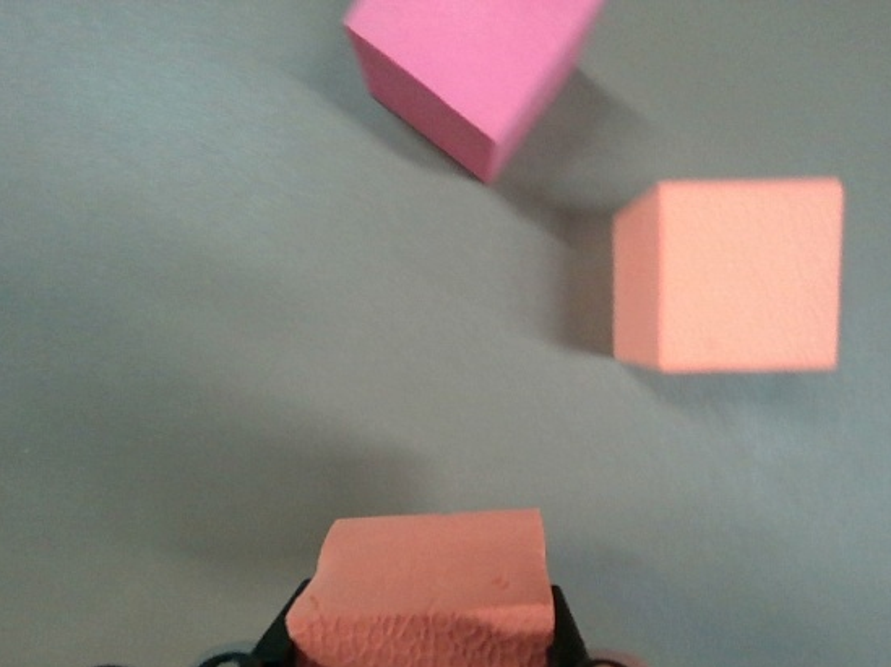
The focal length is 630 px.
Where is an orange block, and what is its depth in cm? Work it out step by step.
Location: (727, 266)
Edge pixels: (728, 180), (728, 370)
Apparent size = 370 - 180 = 190 px
Physical size ≈ 6.1 cm
Depth = focal length * physical size / apparent size = 630 * 6.1 / 190 = 20.2 cm
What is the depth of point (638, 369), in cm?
26.7
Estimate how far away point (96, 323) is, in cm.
25.6
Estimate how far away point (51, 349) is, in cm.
25.6
